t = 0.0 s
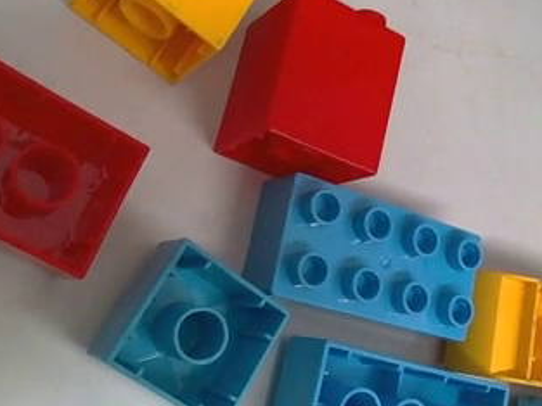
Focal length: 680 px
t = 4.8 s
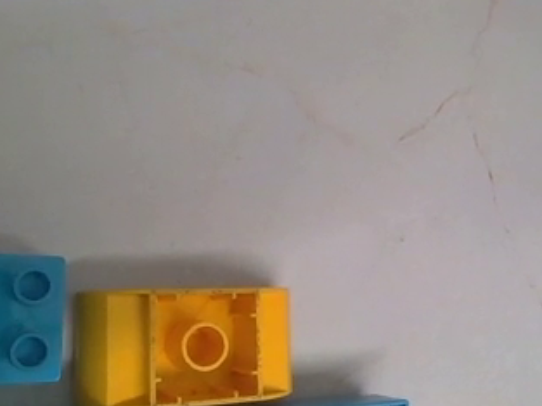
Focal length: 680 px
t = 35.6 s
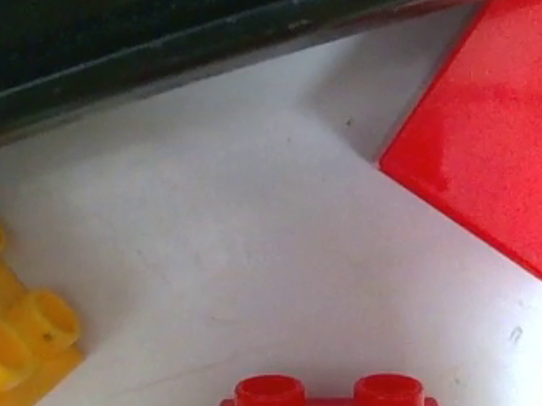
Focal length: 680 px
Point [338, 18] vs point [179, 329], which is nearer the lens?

Point [338, 18]

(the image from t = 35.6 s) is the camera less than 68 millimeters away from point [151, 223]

No

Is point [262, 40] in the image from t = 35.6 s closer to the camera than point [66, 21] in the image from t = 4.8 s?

Yes

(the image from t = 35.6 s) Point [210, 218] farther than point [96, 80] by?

31 millimeters

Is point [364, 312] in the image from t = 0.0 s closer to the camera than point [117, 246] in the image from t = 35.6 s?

No

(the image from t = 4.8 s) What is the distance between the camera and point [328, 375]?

224 millimeters

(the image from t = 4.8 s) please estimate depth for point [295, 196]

229 millimeters

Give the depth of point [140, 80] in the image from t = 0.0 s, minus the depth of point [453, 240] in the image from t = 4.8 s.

-79 millimeters

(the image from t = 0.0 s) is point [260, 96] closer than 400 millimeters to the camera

Yes

